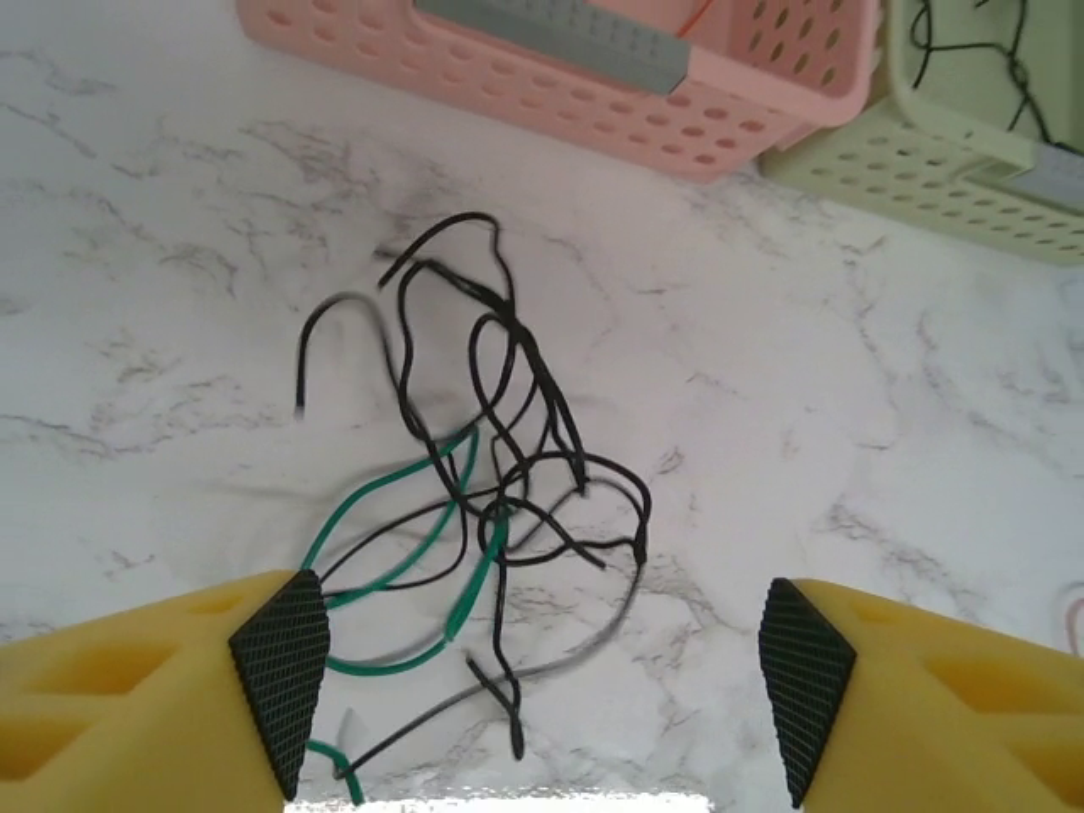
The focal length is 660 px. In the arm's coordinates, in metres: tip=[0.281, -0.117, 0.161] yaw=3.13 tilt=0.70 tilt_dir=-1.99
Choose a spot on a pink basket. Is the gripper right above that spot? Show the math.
Pink basket: at (559, 77)
Spot straight below the gripper: (415, 537)
Gap right in the image: about 0.035 m
Gap up in the image: about 0.153 m
Image right, in the arm's axes = (cos(yaw), sin(yaw)) = (cos(3.13), sin(3.13)) = (-1.000, 0.012)
Image up, in the arm's axes = (-sin(yaw), cos(yaw)) = (-0.012, -1.000)
Move = gap right * image right + gap up * image up = 0.035 * (-1.000, 0.012) + 0.153 * (-0.012, -1.000) = (-0.037, -0.153) m
Goal = tip + move = (0.281, -0.117) + (-0.037, -0.153) = (0.244, -0.270) m
Length of the move = sqrt((-0.037)^2 + (-0.153)^2) = 0.157 m
Lined up (within 0.02 m)? 0.157 >= 0.02, so no
